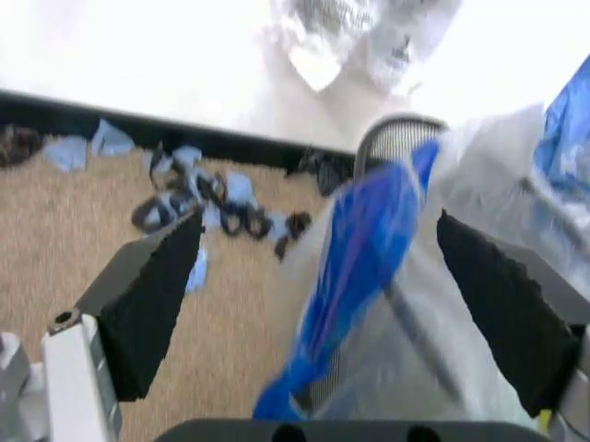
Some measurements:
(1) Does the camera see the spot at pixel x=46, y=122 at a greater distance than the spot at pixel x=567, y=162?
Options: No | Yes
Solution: No
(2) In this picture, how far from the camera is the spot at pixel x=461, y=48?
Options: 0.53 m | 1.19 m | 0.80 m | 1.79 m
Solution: 0.53 m
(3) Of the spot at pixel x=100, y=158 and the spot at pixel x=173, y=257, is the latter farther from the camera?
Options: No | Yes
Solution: No
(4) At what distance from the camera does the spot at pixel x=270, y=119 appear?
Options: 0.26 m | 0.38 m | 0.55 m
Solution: 0.55 m
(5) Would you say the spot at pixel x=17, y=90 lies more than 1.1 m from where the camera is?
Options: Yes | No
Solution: No
